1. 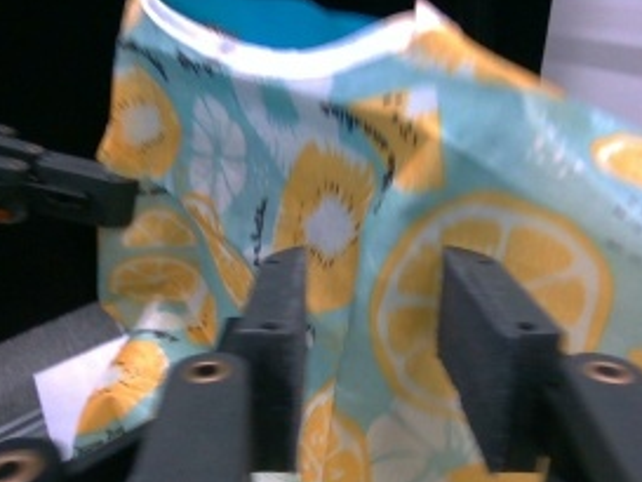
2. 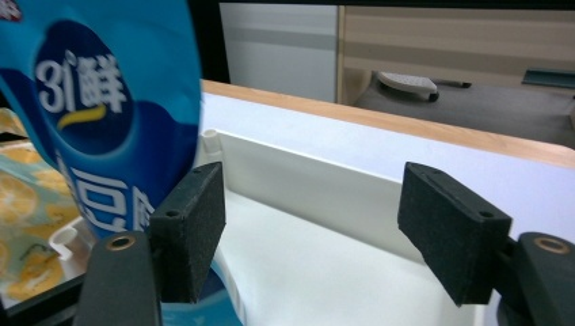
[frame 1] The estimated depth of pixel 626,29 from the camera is 4.4 feet.
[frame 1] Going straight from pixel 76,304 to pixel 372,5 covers 3.6 feet.
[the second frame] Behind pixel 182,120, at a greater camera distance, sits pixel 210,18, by 4.3 feet.
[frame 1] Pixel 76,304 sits 4.4 feet from the camera.
